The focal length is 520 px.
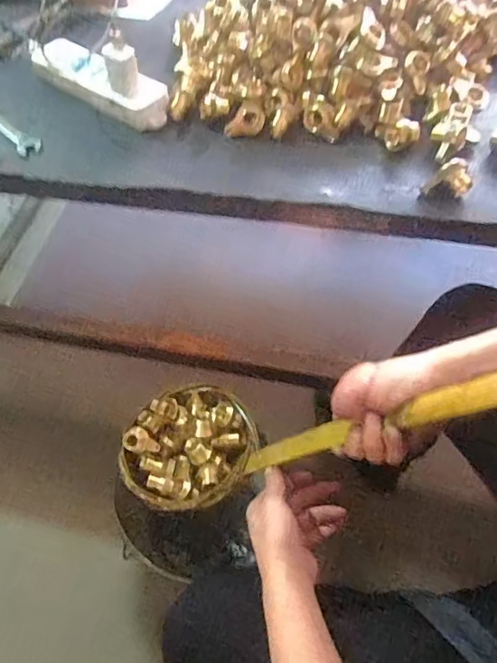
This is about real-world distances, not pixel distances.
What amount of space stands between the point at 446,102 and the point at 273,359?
53.0cm

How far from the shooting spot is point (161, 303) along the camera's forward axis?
1.432 metres

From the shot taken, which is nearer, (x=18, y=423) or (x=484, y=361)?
(x=484, y=361)

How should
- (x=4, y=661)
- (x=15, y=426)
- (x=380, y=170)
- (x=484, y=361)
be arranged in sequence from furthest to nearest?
(x=4, y=661) > (x=15, y=426) > (x=380, y=170) > (x=484, y=361)

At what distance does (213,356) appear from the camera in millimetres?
996

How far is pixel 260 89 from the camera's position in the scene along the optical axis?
1.958 ft

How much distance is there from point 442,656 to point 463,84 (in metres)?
0.563

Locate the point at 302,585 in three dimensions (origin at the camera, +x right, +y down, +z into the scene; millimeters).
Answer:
(42, 214, 434)

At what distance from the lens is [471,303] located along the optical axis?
2.215ft

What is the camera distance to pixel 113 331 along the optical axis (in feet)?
3.308

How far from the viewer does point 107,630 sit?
129.6 centimetres

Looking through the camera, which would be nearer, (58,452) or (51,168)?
(51,168)

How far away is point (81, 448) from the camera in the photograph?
1.074 m

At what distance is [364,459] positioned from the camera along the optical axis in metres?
0.425

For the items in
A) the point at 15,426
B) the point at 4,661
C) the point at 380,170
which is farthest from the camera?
the point at 4,661

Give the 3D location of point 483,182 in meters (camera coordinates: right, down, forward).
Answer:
(0.225, -0.143, 0.534)

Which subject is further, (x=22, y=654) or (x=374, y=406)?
(x=22, y=654)

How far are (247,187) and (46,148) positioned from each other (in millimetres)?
243

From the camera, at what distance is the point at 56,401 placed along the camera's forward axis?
1071mm

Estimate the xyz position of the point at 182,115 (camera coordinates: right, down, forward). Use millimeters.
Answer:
(-80, -245, 599)

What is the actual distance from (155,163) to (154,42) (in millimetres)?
304

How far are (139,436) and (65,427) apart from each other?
1.734 feet

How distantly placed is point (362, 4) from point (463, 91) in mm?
142
